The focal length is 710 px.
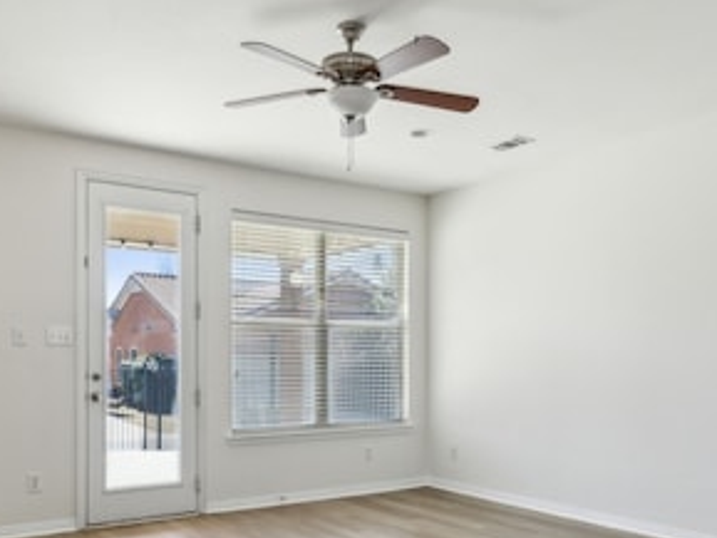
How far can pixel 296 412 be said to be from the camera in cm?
590

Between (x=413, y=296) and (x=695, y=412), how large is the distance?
9.12 feet

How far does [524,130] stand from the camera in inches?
196

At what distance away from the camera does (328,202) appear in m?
6.26

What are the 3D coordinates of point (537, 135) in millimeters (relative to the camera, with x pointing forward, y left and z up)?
(5090, -1219, 886)

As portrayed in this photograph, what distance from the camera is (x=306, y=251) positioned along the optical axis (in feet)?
20.1

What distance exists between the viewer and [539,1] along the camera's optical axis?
10.8ft

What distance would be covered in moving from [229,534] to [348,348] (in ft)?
7.11

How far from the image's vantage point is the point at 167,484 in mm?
5099

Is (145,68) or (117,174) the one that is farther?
(117,174)

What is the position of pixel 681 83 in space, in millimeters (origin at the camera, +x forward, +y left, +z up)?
(4213, -1800, 1011)

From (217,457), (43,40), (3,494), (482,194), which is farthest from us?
(482,194)

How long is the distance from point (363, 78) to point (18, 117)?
2575 mm

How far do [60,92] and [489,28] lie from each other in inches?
96.0

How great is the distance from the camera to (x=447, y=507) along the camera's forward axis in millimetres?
5533

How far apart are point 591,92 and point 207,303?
3.03 meters

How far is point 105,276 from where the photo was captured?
5009 millimetres

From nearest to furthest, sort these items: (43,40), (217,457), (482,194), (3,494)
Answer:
(43,40)
(3,494)
(217,457)
(482,194)

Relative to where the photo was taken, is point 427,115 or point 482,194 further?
point 482,194

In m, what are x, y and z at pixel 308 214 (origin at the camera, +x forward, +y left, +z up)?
(6.13, 0.43, 0.43)

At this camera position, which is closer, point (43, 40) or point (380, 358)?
point (43, 40)

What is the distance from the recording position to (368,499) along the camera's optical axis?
5803mm

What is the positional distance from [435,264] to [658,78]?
9.65 ft
